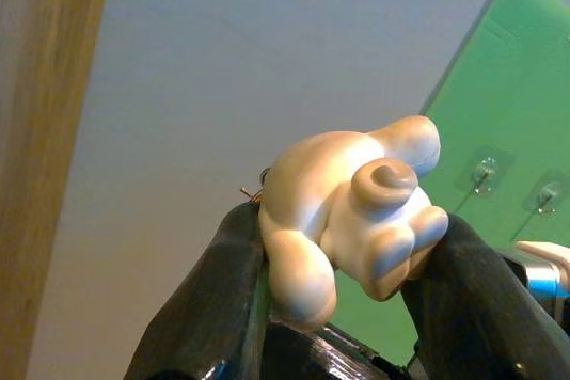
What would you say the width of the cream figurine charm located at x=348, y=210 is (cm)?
3.4 cm
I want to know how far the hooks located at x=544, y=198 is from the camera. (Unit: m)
0.466 m
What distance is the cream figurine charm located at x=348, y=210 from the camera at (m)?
0.080 m
